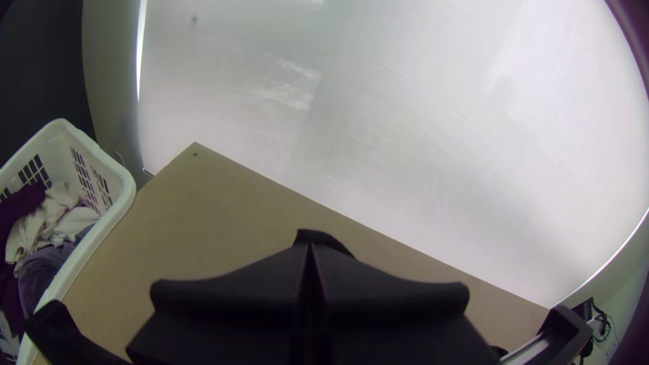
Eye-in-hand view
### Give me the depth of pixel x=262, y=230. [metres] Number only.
0.303

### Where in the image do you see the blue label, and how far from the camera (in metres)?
not visible

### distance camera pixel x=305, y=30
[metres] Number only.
0.312

